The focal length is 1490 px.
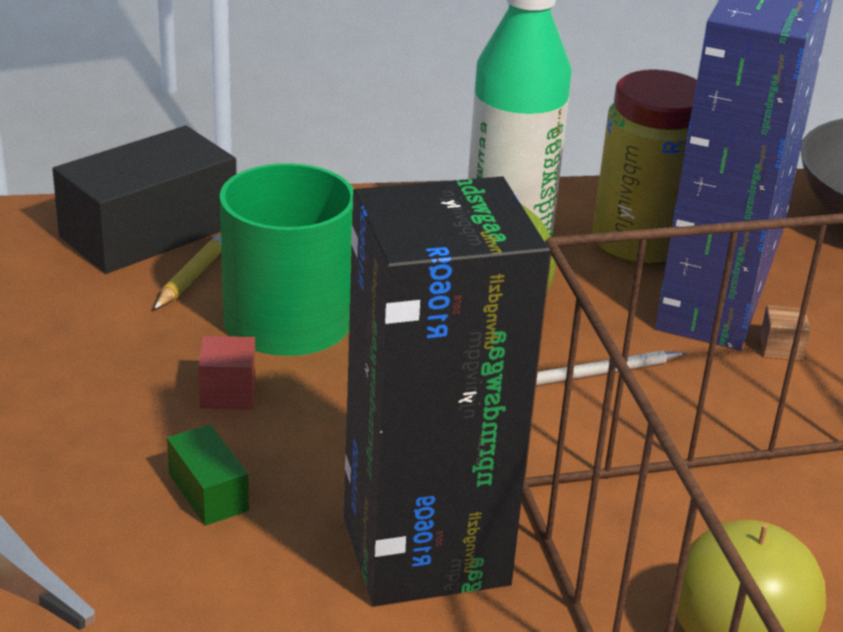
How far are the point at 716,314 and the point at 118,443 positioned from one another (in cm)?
32.6

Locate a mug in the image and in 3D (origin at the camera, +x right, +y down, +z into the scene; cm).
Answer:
(286, 265), at (-7.7, -2.9, 84.9)

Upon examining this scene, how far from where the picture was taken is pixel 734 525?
0.688 metres

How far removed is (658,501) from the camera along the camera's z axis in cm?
79.1

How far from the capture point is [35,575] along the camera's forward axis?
55.5cm

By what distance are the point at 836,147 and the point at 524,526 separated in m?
0.459

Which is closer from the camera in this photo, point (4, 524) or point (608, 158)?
point (4, 524)

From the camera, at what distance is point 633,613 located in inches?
28.42

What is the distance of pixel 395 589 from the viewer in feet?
2.339

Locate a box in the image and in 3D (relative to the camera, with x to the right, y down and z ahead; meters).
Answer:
[740, 159], at (0.181, -0.089, 0.847)

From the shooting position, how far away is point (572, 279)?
2.229 feet

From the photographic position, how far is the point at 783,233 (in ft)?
3.394

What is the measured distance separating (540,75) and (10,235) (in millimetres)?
363

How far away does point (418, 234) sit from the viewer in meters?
0.629

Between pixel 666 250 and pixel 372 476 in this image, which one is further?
pixel 666 250

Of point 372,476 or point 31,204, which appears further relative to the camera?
point 31,204

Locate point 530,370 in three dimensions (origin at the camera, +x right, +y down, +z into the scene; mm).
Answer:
(48, 24, 659)

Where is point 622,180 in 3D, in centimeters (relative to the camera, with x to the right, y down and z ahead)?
(12.9, -8.7, 95.7)

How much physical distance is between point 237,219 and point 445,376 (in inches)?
9.48
